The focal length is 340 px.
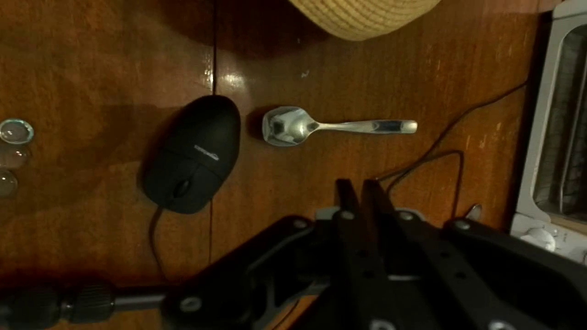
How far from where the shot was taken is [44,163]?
0.250m

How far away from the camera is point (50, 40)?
23.7cm

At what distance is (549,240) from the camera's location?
47.6cm

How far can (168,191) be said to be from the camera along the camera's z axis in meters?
0.274

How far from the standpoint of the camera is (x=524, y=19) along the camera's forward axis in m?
0.478

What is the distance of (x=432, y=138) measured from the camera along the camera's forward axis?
17.19 inches

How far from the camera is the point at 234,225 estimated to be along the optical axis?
330mm

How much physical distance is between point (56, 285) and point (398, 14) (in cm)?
32.7

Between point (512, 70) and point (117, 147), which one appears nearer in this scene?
point (117, 147)

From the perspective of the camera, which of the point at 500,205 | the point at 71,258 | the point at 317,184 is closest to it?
the point at 71,258

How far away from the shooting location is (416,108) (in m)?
0.413

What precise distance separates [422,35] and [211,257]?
13.44 inches

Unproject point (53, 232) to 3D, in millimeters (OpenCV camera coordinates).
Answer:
(-188, 51, 261)

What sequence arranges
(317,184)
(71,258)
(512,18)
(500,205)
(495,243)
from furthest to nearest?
(500,205), (512,18), (317,184), (71,258), (495,243)

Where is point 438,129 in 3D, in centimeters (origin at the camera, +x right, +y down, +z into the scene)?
(18.6, -4.9, 43.9)

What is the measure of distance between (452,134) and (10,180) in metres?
0.470

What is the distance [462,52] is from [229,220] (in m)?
0.358

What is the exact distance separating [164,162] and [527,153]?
51.2 centimetres

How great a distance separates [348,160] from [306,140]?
61mm

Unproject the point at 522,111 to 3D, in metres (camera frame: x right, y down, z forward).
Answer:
(0.348, -0.085, 0.517)

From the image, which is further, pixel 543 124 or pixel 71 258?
pixel 543 124

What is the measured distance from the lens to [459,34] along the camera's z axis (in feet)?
1.389

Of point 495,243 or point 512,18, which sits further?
point 512,18
